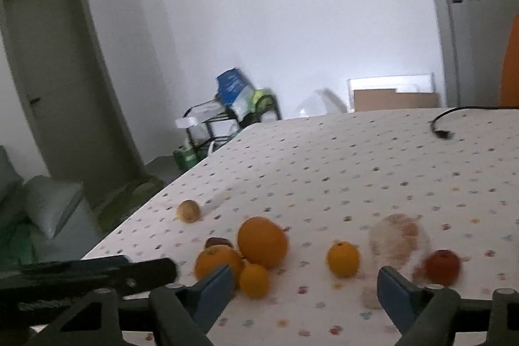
How wide is the small orange at x=342, y=257 where the fingers would close on it?
A: 24 mm
B: 49 mm
A
Tell me how far into the scene the small brownish round fruit at x=442, y=265 sits, measured from the camera.
A: 199 mm
B: 111 mm
C: 35 mm
D: 62 mm
A
What's the camera depth reading for the small orange at x=342, y=257?
A: 476 mm
B: 988 mm
C: 229 mm
C
